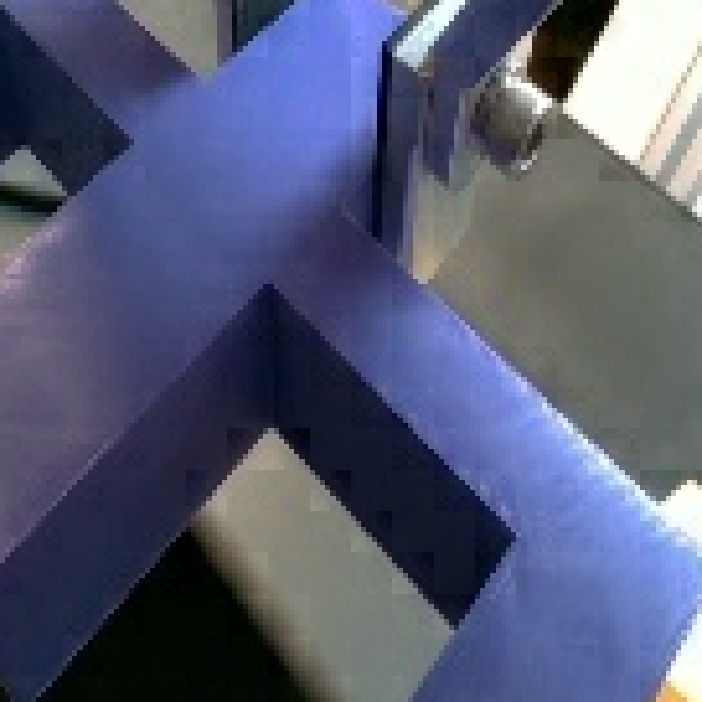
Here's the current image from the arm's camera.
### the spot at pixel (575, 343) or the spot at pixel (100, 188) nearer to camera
The spot at pixel (100, 188).

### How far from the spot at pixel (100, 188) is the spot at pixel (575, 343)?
43.4 centimetres.

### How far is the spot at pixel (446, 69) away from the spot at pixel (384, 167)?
2.5 centimetres.

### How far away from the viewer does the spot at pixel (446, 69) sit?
15.4 centimetres.

